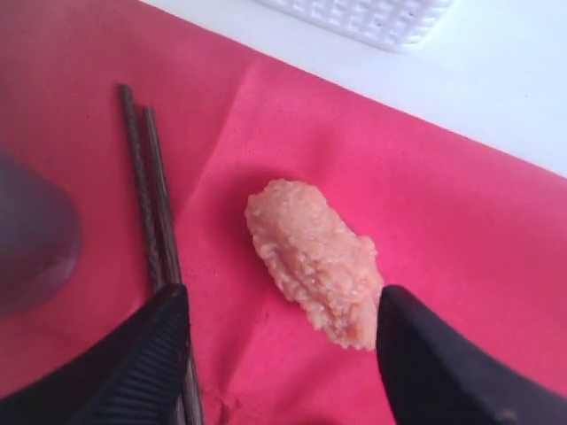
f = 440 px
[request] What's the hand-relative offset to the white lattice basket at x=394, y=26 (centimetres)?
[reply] 4 to the right, then 8 up, then 8 forward
